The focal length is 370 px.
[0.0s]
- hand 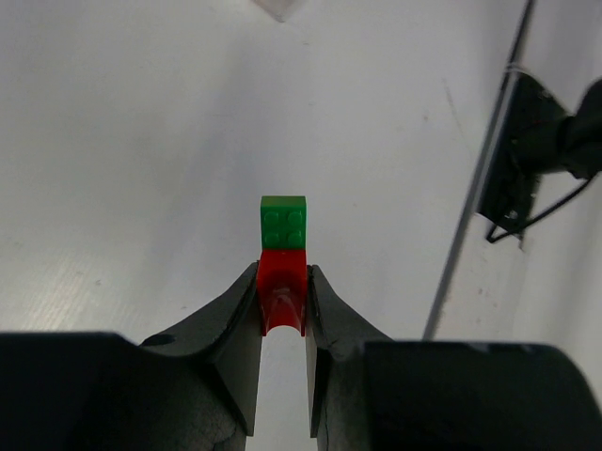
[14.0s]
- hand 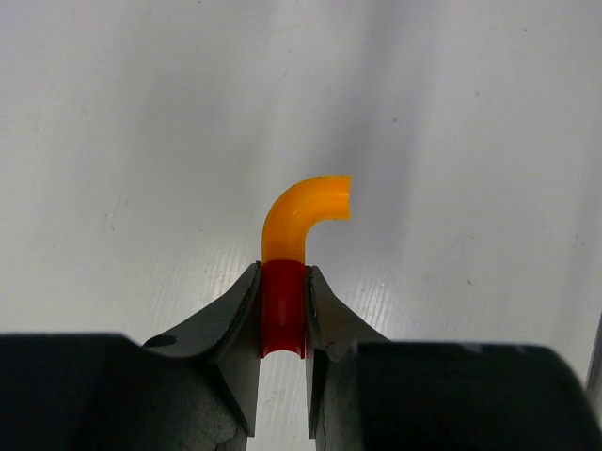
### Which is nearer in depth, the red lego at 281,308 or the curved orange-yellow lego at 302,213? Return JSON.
{"answer": "red lego"}

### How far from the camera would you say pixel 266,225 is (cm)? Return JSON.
{"answer_cm": 13.3}

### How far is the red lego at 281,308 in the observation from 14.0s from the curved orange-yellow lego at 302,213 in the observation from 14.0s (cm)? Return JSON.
{"answer_cm": 4.3}

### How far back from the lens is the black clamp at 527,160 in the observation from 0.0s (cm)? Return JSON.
{"answer_cm": 43.0}

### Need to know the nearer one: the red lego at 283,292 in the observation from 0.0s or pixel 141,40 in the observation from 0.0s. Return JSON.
{"answer": "red lego at 283,292 in the observation from 0.0s"}

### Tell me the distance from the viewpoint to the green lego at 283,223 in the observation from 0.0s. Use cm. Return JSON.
{"answer_cm": 12.4}

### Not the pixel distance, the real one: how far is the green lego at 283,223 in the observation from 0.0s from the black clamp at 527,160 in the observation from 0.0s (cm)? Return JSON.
{"answer_cm": 41.8}

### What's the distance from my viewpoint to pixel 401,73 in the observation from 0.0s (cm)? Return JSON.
{"answer_cm": 39.3}

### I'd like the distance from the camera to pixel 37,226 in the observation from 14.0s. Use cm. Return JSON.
{"answer_cm": 27.3}

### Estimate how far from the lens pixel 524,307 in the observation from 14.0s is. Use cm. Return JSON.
{"answer_cm": 28.4}

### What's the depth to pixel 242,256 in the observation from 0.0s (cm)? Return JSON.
{"answer_cm": 32.1}

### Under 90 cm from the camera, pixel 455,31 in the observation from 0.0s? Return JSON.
{"answer": true}

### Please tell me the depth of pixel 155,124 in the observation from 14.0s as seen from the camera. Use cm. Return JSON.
{"answer_cm": 27.5}

